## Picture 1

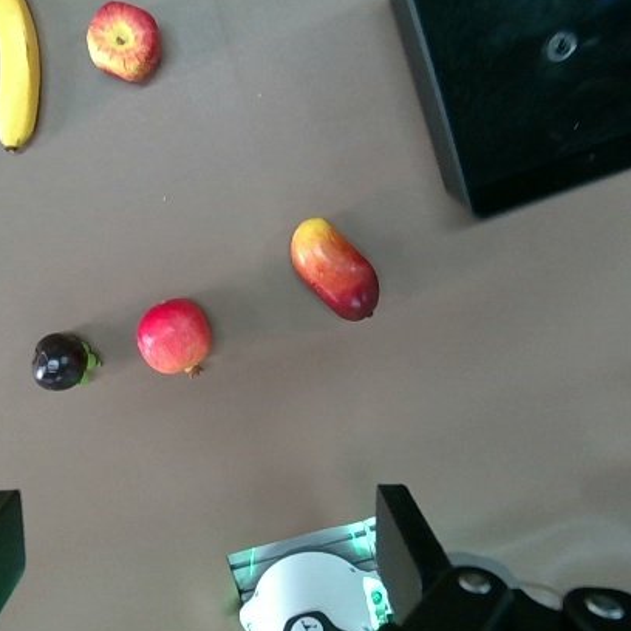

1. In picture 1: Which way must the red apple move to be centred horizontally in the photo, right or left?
right
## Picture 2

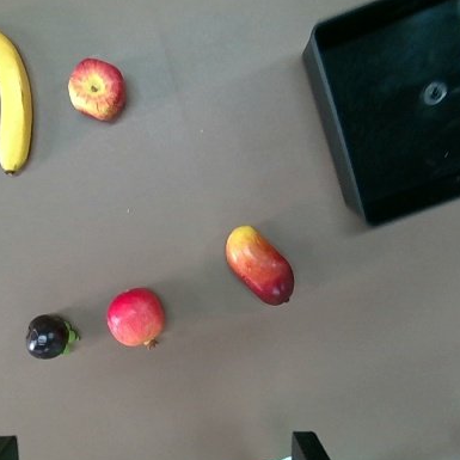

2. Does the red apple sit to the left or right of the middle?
left
